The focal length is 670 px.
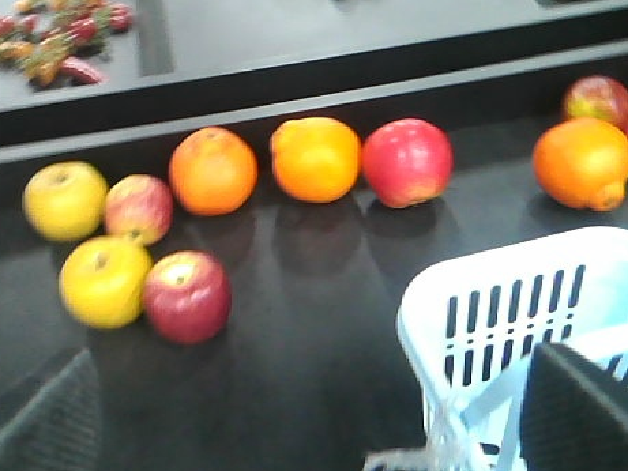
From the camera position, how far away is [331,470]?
51.2 centimetres

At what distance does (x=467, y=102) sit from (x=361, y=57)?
5.69 inches

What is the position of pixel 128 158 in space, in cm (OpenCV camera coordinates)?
(-20.4, -8.5, 73.9)

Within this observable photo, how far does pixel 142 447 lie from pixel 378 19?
0.732 m

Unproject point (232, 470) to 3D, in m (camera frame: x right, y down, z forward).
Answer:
(-0.062, 0.179, 0.516)

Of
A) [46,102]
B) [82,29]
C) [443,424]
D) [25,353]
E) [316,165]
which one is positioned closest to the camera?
[443,424]

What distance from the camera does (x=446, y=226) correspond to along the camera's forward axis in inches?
27.47

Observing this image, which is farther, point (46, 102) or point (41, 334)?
point (46, 102)

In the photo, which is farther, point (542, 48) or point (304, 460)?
point (542, 48)

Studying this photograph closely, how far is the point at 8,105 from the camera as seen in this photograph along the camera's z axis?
30.85 inches

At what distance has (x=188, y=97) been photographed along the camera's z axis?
32.12 inches

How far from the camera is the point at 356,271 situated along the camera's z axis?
2.159 ft

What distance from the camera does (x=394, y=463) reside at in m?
0.380

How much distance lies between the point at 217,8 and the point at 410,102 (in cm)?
46.4

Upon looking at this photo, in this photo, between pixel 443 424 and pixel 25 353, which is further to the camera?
pixel 25 353

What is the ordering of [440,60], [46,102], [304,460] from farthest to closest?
[440,60] > [46,102] > [304,460]

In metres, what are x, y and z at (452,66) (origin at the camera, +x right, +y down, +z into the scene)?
(0.180, -0.220, 0.868)

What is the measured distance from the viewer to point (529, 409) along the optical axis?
0.122 m

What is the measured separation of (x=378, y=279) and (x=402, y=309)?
216mm

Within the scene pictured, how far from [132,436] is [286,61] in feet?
1.567

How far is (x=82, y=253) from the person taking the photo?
0.604m

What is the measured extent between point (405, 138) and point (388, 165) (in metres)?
0.031

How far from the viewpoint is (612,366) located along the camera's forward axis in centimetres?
49.1
